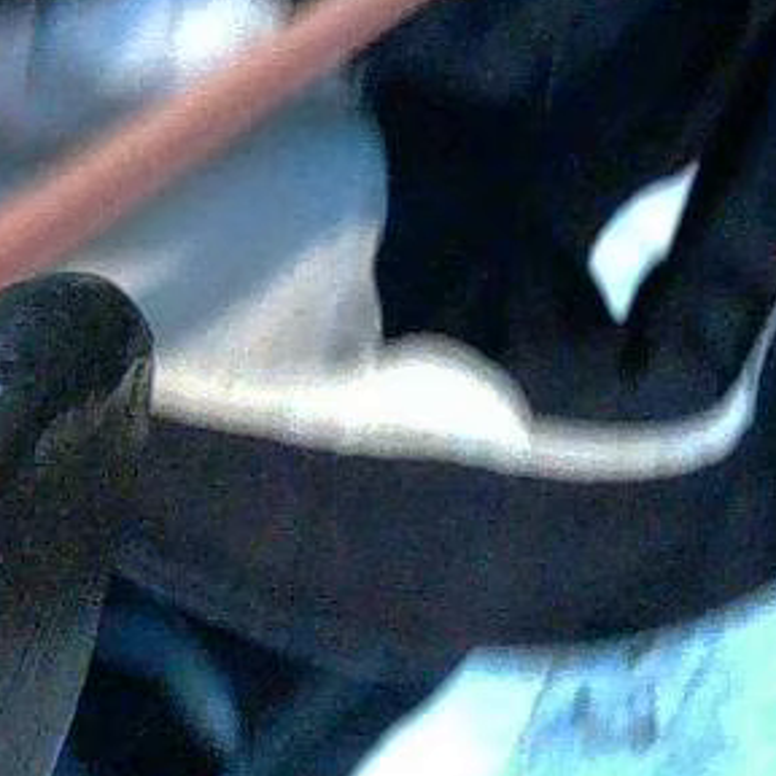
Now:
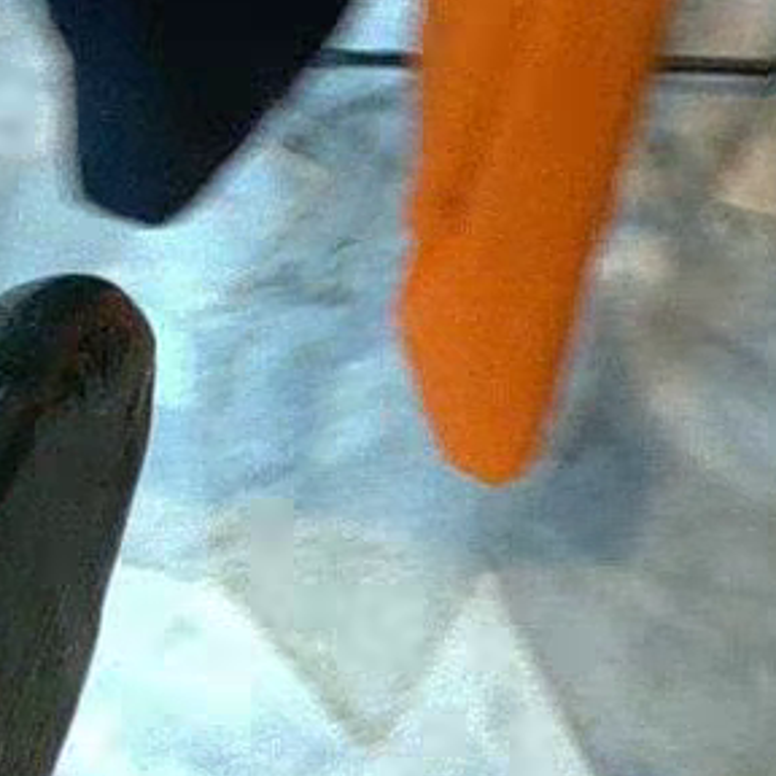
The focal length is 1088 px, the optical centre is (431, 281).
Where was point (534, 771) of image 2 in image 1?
out of view
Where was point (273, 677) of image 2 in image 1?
out of view
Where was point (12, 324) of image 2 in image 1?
on the gripper
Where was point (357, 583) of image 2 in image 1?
out of view
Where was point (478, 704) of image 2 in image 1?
out of view
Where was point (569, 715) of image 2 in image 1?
out of view
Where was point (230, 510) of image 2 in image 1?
out of view
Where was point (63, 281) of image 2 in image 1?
on the gripper
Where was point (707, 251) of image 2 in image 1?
out of view
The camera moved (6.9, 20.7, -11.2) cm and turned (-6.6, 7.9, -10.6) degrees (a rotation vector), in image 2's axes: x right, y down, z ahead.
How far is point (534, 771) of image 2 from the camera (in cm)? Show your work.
In image 1: out of view, so can't triangulate
Estimated depth ≈ 69.0 cm
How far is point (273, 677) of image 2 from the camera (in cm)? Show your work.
In image 1: out of view, so can't triangulate
Estimated depth ≈ 71.5 cm
